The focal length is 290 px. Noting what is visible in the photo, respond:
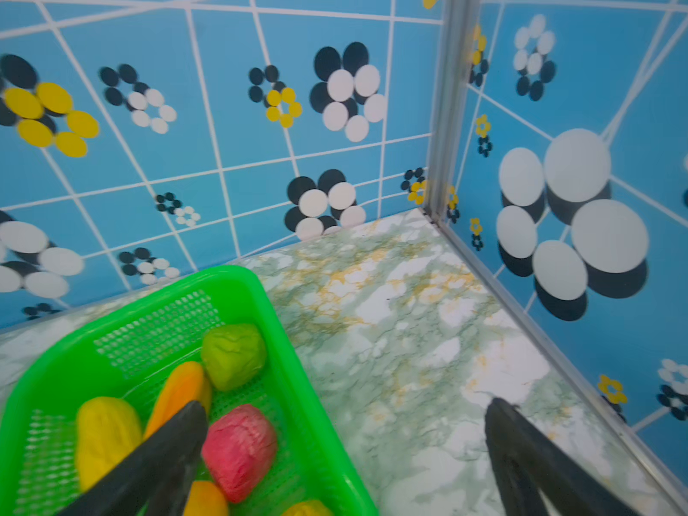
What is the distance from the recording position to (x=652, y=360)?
30.5cm

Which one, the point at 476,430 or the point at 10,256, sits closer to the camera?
the point at 476,430

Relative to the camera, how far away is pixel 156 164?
424 mm

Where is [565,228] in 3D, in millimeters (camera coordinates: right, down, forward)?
(277, -35, 361)

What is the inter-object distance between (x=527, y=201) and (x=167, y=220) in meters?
0.558

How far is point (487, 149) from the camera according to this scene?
1.473 ft

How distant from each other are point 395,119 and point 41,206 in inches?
21.78

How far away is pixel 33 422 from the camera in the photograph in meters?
0.291

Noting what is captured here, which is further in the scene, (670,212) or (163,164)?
(163,164)

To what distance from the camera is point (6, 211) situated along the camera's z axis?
0.406m

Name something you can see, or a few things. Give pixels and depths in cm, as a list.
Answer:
- green basket (301,379): 27.5 cm
- fruit (238,446): 27.4 cm

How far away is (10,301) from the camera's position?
0.485m

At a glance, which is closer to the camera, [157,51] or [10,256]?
[157,51]

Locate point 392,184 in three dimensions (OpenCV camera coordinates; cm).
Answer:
(9.7, -13.6, 56.6)

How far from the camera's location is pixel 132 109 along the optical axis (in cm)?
37.6

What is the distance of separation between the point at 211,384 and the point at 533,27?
0.558 meters

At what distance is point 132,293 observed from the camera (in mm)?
517

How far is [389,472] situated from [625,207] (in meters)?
0.350
